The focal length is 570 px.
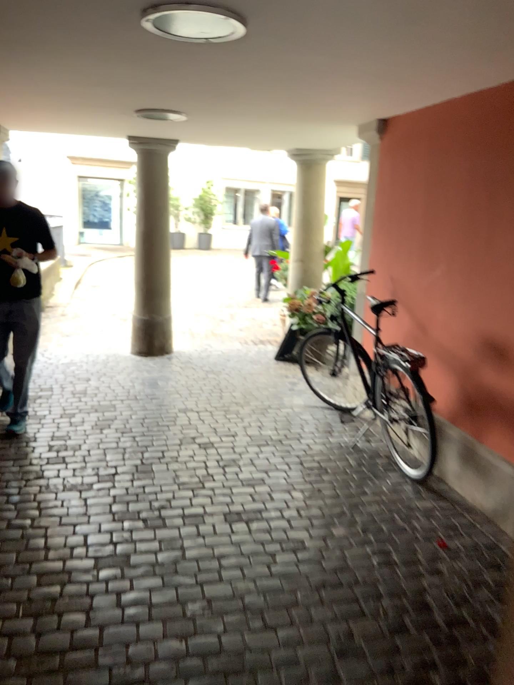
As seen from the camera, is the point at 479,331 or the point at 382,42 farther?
the point at 479,331

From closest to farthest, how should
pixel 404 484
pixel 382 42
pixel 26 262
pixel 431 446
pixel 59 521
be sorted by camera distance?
1. pixel 382 42
2. pixel 59 521
3. pixel 431 446
4. pixel 404 484
5. pixel 26 262

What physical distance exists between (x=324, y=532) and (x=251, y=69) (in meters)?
2.18

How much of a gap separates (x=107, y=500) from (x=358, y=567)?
4.23 ft

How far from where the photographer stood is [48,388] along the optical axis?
4.63m

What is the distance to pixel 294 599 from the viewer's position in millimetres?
2209

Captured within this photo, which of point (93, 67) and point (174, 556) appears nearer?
point (174, 556)

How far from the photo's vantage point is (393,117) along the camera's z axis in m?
3.97

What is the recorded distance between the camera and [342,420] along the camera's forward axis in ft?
14.1

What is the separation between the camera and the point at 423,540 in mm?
2686

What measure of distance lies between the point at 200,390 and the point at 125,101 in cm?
229

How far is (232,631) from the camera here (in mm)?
2021

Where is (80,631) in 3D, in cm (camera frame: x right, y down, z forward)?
(-60, 102, 197)

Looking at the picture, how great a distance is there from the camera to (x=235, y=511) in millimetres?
2859

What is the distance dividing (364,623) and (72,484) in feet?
5.57

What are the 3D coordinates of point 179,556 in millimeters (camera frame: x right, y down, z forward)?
(-327, 948, 2455)

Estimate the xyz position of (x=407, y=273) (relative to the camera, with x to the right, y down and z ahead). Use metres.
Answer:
(1.01, -0.41, 3.84)

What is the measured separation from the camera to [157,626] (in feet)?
6.64

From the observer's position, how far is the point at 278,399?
4.69 metres

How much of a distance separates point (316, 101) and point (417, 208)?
3.08 feet

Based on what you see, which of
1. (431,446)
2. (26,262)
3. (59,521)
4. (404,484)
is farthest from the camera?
(26,262)

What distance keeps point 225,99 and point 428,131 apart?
1.27 meters

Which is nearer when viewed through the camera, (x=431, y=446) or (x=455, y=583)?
(x=455, y=583)
